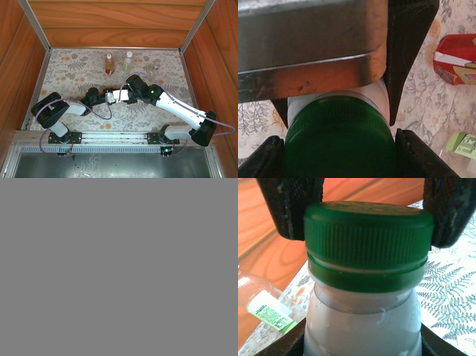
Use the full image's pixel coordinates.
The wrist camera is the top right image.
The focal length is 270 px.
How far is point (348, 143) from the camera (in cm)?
8.2
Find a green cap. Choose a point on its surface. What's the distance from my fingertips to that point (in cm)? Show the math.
Where the fingertips would meet: pixel (338, 146), depth ≈ 9.6 cm
Green cap: pixel (340, 161), depth ≈ 8.4 cm
Ahead = object depth - fingertip depth = 8.4 - 9.6 = -1.2 cm
Right of the fingertips ≈ 0.0 cm
Down from the fingertips ≈ 0.1 cm
Total distance = √(ahead² + right² + down²) = √((-1.2)² + 0.0² + 0.1²) = 1.2 cm
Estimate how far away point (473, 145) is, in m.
0.339
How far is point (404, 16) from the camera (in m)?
0.108
